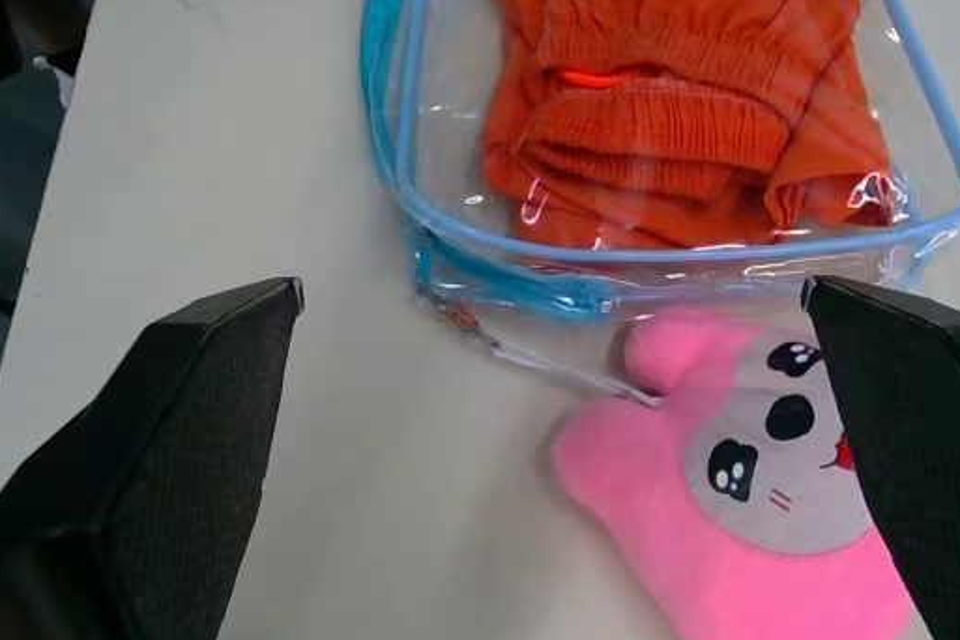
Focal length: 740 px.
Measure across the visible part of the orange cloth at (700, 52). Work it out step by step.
Actual size ≈ 14.0 cm
Endpoints: (499, 83), (853, 30)
Size in the image = sqrt((853 - 499)^2 + (83 - 30)^2) = 358 px
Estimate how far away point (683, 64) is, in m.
0.264
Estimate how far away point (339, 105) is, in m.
0.293
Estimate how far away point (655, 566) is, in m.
0.190
